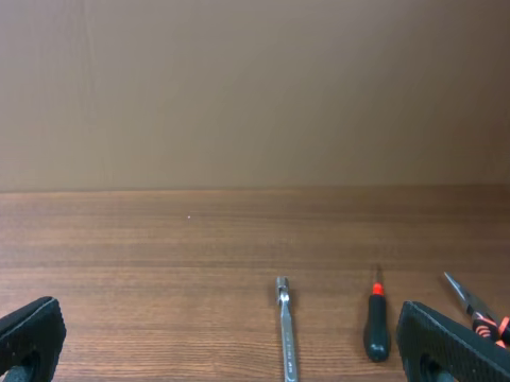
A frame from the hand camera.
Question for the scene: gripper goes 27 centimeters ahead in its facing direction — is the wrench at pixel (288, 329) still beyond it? No.
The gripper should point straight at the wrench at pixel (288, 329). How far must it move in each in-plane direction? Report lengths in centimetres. 5.5 centimeters right and 18.5 centimeters down.
